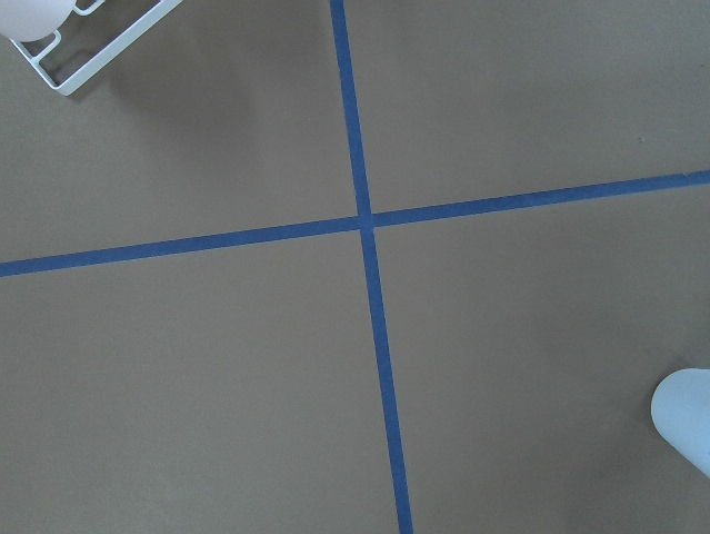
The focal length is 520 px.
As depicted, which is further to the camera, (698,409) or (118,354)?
(118,354)

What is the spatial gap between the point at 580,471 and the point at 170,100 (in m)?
0.402

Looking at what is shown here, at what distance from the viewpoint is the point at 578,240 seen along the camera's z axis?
375 millimetres

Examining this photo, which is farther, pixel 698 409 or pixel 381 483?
pixel 381 483

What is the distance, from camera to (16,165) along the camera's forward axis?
377 millimetres

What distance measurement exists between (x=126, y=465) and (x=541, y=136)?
0.386m

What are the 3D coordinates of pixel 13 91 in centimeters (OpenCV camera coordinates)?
(-25.0, -12.8, 37.7)

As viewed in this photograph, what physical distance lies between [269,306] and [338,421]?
0.319ft

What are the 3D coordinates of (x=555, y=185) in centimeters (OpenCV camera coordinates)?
(14.5, -5.9, 37.6)

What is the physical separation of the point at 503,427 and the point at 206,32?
1.180 ft

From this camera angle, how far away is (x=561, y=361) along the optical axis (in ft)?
1.231

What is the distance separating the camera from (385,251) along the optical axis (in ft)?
1.234

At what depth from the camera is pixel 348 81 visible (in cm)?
37.6

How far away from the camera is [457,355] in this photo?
14.79 inches

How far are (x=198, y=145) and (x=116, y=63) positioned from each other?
0.085 m

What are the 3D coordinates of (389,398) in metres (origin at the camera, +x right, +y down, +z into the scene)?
(0.025, 0.096, 0.376)

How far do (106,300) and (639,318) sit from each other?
0.388m

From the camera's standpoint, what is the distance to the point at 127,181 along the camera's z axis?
377 millimetres

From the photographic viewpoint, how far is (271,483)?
0.376m

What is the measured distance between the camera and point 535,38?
37.6cm
